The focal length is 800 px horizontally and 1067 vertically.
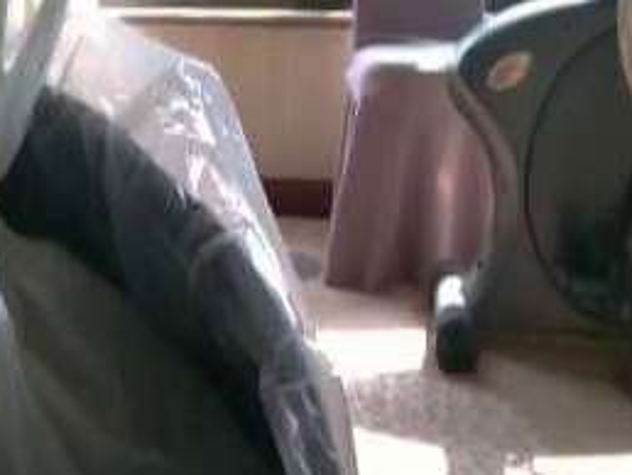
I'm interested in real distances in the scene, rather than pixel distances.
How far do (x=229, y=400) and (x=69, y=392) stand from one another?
0.037m

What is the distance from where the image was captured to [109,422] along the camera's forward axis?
182 millimetres

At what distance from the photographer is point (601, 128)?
1609 millimetres

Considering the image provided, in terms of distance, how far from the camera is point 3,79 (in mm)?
203

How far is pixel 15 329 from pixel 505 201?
153.8 centimetres

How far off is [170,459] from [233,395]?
19 mm

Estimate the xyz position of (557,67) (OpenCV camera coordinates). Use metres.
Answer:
(0.474, -0.249, 1.592)

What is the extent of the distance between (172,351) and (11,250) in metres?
0.044

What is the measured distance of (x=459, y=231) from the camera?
1.964 metres

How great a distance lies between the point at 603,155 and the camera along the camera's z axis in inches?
63.64

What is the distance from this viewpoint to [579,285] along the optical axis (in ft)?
5.381

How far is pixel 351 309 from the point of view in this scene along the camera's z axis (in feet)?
6.080

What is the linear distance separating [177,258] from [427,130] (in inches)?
70.14

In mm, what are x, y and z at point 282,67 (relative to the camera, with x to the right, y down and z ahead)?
(-104, -396, 2519)

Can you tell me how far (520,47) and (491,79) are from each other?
0.237 ft

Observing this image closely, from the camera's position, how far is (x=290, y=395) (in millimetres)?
178

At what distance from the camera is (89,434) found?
17.7 centimetres

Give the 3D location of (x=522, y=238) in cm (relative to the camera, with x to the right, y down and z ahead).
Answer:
(42.4, 0.4, 165.4)
